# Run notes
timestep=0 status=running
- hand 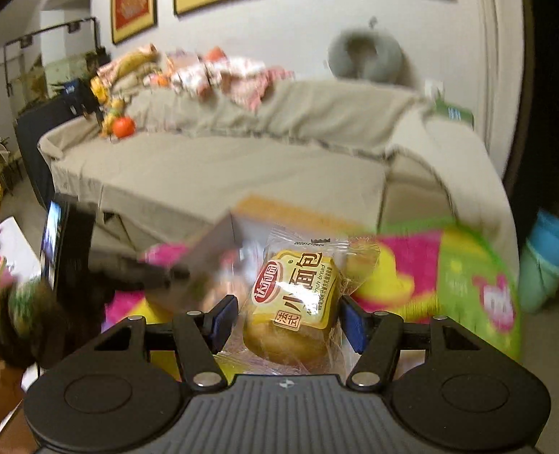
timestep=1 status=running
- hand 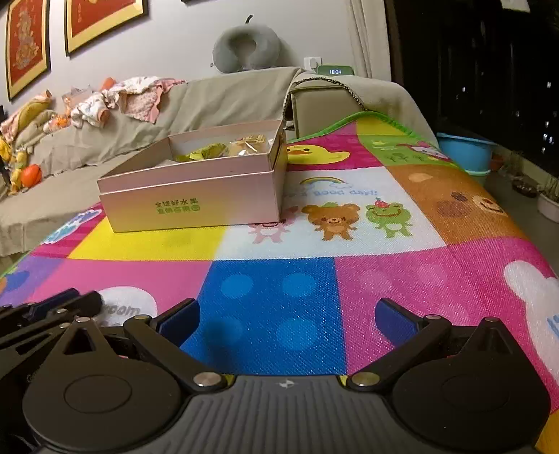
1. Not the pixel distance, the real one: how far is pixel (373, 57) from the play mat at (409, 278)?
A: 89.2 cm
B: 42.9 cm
A
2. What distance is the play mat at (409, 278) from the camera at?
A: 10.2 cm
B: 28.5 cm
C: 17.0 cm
C
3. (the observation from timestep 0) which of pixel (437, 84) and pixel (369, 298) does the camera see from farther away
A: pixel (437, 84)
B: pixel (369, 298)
A
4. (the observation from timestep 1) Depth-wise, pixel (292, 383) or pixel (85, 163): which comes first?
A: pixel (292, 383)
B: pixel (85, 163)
A
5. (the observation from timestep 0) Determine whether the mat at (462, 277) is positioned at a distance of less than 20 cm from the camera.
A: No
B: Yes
A
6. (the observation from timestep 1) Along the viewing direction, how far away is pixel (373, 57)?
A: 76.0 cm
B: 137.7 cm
A
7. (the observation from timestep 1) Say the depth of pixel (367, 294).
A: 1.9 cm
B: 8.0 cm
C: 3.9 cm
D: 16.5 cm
D
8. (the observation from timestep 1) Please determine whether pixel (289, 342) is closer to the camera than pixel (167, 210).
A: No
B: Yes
B
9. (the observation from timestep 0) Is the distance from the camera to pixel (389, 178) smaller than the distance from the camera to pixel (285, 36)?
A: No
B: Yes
B
